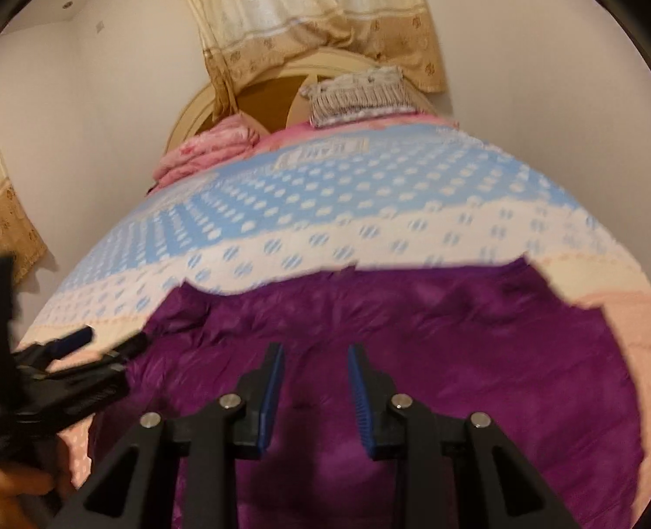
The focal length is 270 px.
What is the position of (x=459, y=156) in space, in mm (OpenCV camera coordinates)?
(331, -267, 559)

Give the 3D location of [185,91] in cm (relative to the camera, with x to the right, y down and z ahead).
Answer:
(-90.0, -116.6, 131.2)

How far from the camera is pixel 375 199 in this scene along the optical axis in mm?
450

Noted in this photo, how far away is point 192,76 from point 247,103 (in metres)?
0.460

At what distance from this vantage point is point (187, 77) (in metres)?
1.248

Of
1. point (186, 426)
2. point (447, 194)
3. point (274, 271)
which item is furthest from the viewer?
point (447, 194)

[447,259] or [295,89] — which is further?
[295,89]

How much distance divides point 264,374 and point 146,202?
50.91 inches

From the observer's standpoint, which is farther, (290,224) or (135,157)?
(135,157)

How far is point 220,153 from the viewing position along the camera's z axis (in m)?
1.145

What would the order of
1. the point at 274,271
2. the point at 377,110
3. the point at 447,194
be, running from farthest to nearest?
the point at 377,110 → the point at 447,194 → the point at 274,271

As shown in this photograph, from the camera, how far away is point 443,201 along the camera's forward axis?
398 millimetres

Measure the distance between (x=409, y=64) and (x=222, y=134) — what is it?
1.170 meters

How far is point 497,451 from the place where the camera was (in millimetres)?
47

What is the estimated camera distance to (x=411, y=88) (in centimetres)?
127.0

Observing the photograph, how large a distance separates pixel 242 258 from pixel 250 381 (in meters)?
0.325

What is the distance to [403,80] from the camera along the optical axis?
1.262 m

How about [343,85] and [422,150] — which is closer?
[422,150]

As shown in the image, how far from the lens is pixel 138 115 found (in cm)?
137.7

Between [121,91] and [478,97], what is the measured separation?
8.267 ft

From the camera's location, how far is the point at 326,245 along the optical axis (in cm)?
36.5

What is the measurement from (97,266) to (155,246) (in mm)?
305

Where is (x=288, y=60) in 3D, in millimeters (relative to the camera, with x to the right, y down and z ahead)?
(-193, -1196, 1209)
